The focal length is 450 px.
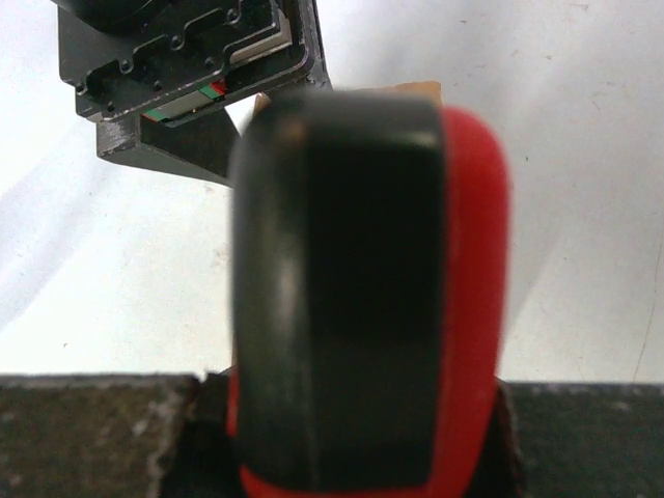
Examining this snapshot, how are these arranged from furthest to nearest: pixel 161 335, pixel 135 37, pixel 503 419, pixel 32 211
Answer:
pixel 32 211 > pixel 161 335 > pixel 135 37 > pixel 503 419

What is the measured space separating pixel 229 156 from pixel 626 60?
0.355 meters

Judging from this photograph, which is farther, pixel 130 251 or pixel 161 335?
pixel 130 251

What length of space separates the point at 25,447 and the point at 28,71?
51.5 centimetres

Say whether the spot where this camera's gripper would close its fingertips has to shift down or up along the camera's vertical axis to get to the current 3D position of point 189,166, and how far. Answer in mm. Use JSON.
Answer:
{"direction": "up", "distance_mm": 52}

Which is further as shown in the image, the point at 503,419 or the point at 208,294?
the point at 208,294

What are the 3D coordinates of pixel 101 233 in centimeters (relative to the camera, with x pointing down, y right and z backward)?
(-1.2, -17.8, -35.5)

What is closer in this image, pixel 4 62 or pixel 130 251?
pixel 130 251

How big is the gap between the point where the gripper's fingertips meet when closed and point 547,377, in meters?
0.191

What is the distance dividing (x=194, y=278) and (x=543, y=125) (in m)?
0.296

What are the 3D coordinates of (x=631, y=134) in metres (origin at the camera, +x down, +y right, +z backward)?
(-0.090, 0.236, -0.335)

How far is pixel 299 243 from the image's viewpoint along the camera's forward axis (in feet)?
0.160

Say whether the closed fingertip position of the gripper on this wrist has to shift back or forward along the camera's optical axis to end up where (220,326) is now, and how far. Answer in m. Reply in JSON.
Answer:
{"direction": "forward", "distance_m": 0.166}

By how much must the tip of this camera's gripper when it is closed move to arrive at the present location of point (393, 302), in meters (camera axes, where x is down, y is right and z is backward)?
(-0.012, -0.002, 0.099)

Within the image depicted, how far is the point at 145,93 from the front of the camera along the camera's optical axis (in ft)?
0.479

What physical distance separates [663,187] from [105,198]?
431 mm

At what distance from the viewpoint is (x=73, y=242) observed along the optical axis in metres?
0.355

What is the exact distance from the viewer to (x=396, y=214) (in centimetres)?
4.9

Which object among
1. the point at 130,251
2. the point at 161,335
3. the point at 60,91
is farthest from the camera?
the point at 60,91

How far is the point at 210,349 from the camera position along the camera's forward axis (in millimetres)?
309

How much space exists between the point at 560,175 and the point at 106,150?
303 millimetres

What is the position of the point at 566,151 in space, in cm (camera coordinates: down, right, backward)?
(-7.6, 18.3, -33.6)

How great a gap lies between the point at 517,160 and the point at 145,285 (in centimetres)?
29.5

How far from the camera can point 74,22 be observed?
0.503 feet

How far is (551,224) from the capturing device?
1.030 ft

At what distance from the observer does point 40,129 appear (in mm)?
406

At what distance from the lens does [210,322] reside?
31.6 centimetres
